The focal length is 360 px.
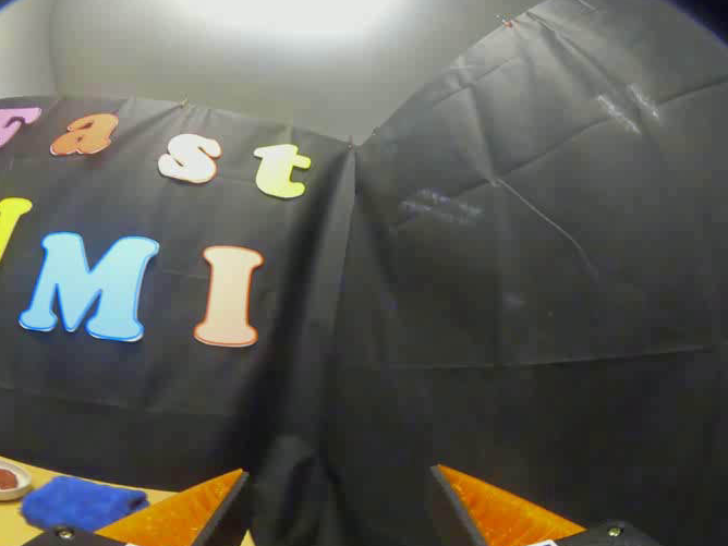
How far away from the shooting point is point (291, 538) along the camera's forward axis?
513 millimetres

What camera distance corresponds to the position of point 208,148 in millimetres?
666

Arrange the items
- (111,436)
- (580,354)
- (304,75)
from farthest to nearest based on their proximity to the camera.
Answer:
(304,75) > (111,436) > (580,354)

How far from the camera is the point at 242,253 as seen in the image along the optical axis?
67.0 cm

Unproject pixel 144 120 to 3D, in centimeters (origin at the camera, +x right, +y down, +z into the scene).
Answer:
(-47.5, -42.7, 62.7)

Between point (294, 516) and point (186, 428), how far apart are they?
30.7 centimetres

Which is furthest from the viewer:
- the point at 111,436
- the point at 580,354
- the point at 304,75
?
the point at 304,75

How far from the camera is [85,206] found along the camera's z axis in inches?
21.29

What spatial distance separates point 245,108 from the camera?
0.653 metres

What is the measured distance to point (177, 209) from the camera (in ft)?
2.075

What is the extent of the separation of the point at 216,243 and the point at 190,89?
41.4 centimetres

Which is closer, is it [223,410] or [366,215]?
[223,410]

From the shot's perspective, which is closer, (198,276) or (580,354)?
(580,354)

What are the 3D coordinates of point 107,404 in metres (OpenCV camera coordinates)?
(-0.448, 0.242, 0.462)

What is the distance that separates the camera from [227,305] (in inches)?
24.80

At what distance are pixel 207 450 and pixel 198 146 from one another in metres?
0.700

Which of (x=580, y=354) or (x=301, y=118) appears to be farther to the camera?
(x=301, y=118)

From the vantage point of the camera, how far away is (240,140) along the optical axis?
2.213 feet

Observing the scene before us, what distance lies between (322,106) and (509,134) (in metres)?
0.373

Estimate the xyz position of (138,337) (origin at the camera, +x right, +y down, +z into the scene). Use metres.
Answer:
(-0.393, 0.114, 0.527)

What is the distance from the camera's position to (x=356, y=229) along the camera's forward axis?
733 millimetres

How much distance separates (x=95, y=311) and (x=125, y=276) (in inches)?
3.64

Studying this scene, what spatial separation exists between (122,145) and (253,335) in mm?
570
